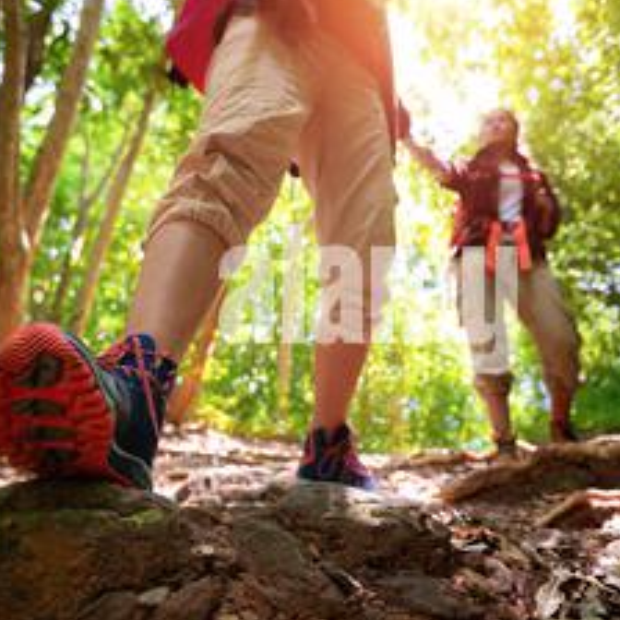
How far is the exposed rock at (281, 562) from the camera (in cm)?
124.5
